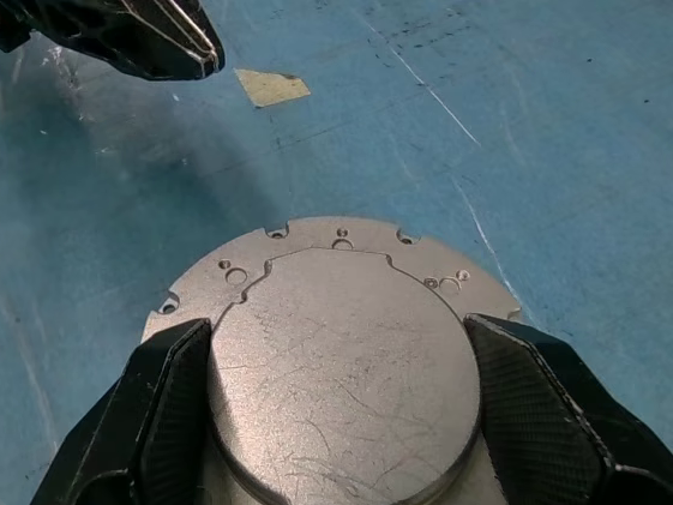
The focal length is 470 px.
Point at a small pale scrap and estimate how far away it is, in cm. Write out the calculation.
Location: (269, 89)
Edges: (244, 87), (308, 95)
Apparent span = √((308 - 244)² + (95 - 87)²) = 64 px
Real span ≈ 2.8 cm
Distance = focal length · real span / apparent span = 470 · 2.8 / 64 = 20.6 cm
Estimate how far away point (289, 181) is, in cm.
17.6
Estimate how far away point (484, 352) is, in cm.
9.2
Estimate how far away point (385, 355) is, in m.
0.092
